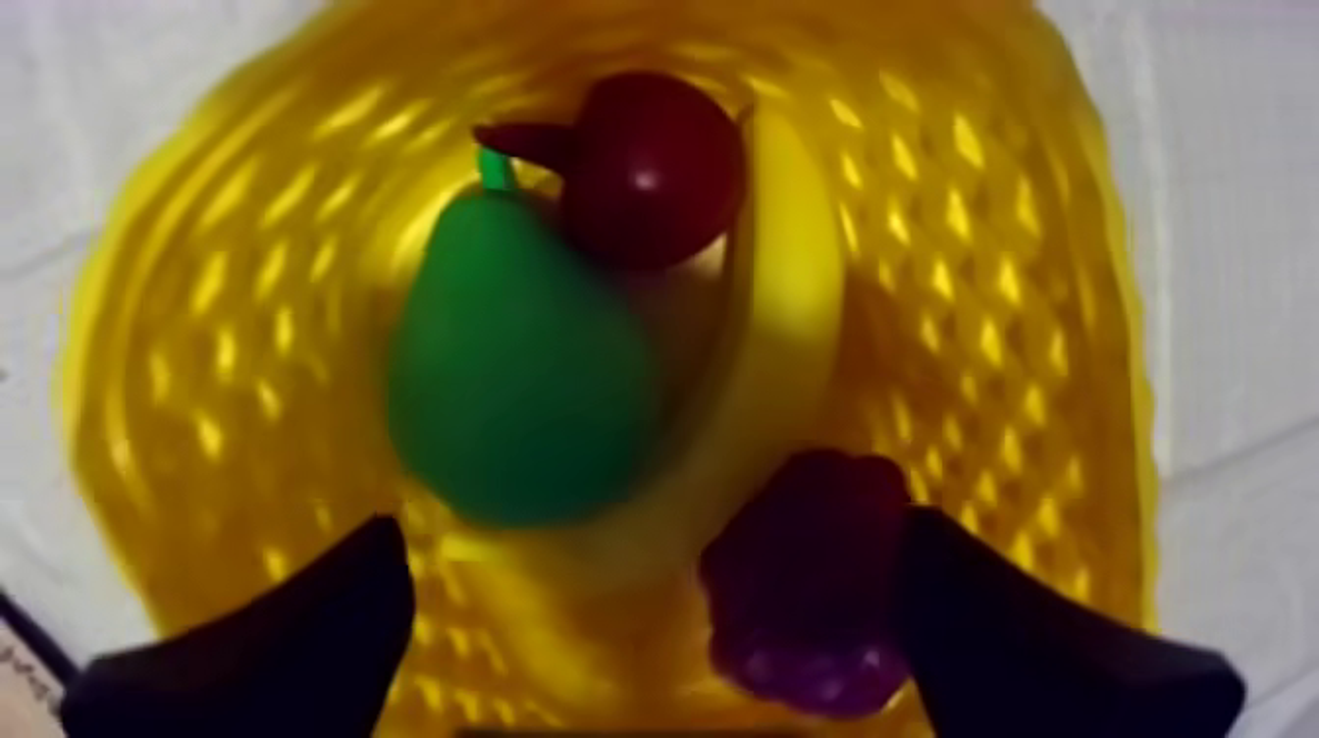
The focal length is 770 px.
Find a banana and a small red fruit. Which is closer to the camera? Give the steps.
Banana: at (786, 334), depth: about 18.2 cm
Small red fruit: at (648, 167), depth: about 15.6 cm
Comparison: 15.6 < 18.2
Closer: small red fruit
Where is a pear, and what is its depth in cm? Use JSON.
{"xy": [515, 362], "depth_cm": 15.7}
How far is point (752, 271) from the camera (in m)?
0.18
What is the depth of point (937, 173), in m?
0.15
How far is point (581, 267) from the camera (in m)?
0.17
